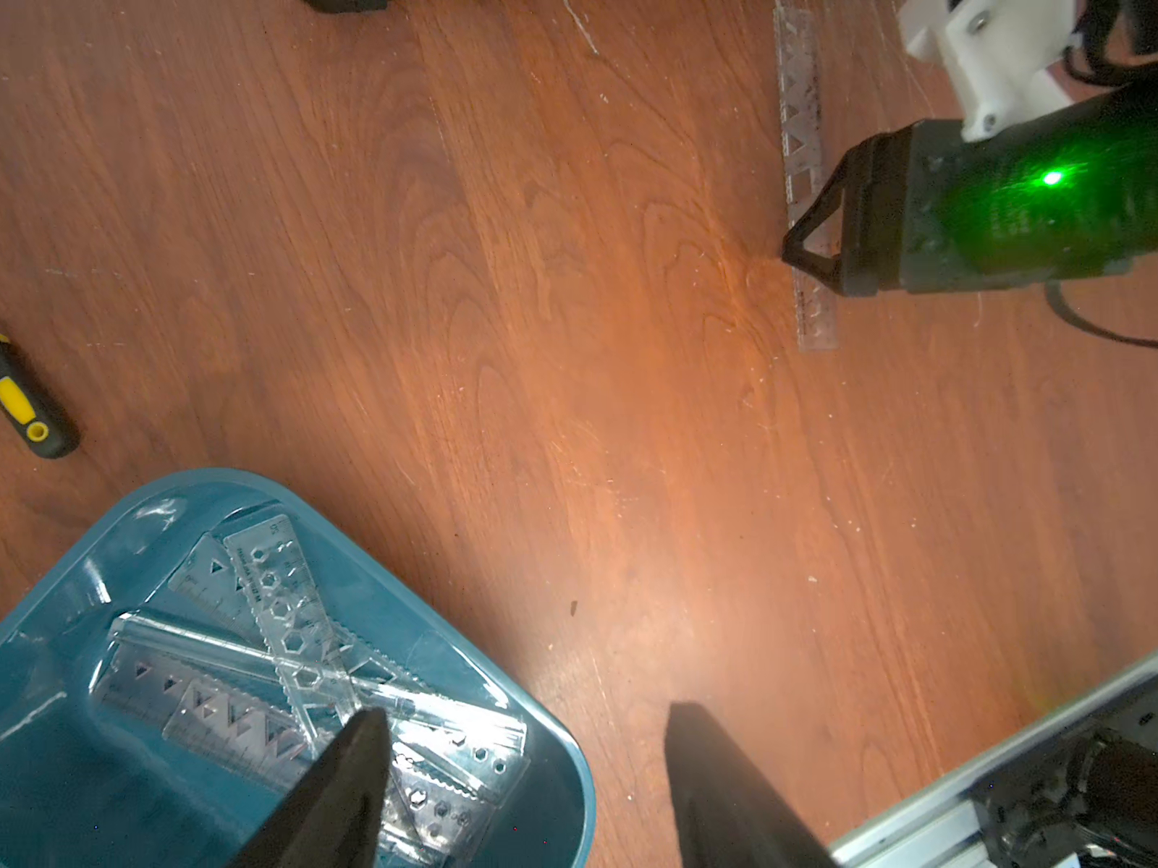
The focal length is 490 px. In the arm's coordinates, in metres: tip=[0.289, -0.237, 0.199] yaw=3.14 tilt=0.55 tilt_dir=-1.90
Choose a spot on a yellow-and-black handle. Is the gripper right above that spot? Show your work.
Yellow-and-black handle: pixel (43, 426)
Where the gripper would land: (469, 557)
Gap right in the image ≈ -0.196 m
Gap up in the image ≈ 0.068 m
Image right, in the arm's axes = (cos(yaw), sin(yaw)) = (cos(3.14), sin(3.14)) = (-1.000, 0.002)
Image up, in the arm's axes = (-sin(yaw), cos(yaw)) = (-0.002, -1.000)
Move = gap right × image right + gap up × image up = -0.196 × (-1.000, 0.002) + 0.068 × (-0.002, -1.000) = (0.196, -0.068) m
Goal = tip + move = (0.289, -0.237) + (0.196, -0.068) = (0.485, -0.305) m
Length of the move = √(0.196² + (-0.068)²) = 0.207 m
Lined up (within 0.02 m)? 0.207 ≥ 0.02, so no
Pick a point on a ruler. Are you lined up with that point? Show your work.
Ruler: pixel (800, 110)
Where the gripper would land: (469, 557)
Gap right in the image ≈ 0.218 m
Gap up in the image ≈ 0.268 m
Image right, in the arm's axes = (cos(yaw), sin(yaw)) = (cos(3.14), sin(3.14)) = (-1.000, 0.002)
Image up, in the arm's axes = (-sin(yaw), cos(yaw)) = (-0.002, -1.000)
Move = gap right × image right + gap up × image up = 0.218 × (-1.000, 0.002) + 0.268 × (-0.002, -1.000) = (-0.219, -0.268) m
Goal = tip + move = (0.289, -0.237) + (-0.219, -0.268) = (0.070, -0.505) m
Length of the move = √((-0.219)² + (-0.268)²) = 0.346 m
Lined up (within 0.02 m)? 0.346 ≥ 0.02, so no
